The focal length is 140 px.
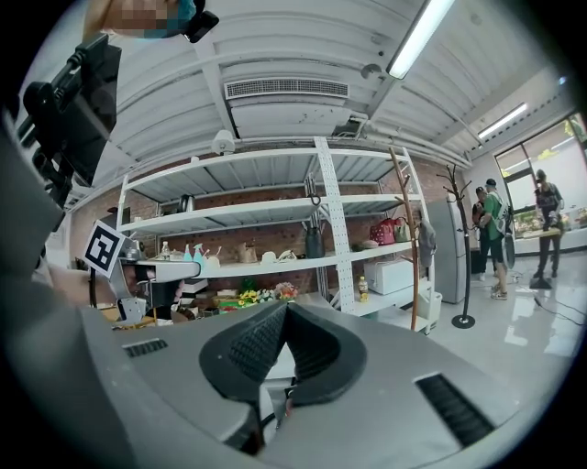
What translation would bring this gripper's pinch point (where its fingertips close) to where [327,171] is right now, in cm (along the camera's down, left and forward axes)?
(-52.0, -28.3, 85.5)

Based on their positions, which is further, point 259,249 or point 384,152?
point 384,152

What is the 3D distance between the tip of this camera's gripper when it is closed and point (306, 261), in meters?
0.787

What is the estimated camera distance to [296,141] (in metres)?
1.594

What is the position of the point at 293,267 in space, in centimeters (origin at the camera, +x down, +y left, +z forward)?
(21.3, -1.5, 86.8)

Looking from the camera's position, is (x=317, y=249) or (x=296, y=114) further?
(x=296, y=114)

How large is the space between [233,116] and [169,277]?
66.57 inches

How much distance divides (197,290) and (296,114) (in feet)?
6.910

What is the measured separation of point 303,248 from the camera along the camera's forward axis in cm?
154.8

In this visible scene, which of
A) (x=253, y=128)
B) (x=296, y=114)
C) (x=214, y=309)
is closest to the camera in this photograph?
(x=214, y=309)

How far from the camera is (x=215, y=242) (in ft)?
4.861

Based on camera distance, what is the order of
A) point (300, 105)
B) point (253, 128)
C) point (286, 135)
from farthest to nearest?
point (286, 135) > point (253, 128) > point (300, 105)

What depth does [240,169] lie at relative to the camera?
111.8 centimetres

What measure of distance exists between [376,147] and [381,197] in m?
1.494

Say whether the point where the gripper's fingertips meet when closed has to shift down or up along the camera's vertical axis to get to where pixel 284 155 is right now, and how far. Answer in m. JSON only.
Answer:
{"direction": "up", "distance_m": 0.649}

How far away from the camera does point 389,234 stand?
3.540 feet

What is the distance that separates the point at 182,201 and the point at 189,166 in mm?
294

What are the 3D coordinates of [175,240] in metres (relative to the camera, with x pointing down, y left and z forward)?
(0.073, 1.424, 1.435)

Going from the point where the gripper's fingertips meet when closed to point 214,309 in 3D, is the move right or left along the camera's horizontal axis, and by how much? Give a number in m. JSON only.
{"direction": "left", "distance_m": 0.554}

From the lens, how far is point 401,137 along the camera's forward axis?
1514 millimetres

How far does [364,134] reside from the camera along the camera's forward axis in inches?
59.66

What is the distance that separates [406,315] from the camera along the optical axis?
3.769ft

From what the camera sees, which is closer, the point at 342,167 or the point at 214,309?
the point at 214,309

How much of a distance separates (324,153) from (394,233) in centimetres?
95.9

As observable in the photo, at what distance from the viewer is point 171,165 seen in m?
1.556

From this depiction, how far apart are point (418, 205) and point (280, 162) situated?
224.1 centimetres

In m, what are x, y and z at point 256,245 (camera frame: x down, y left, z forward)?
(0.117, 0.381, 1.513)
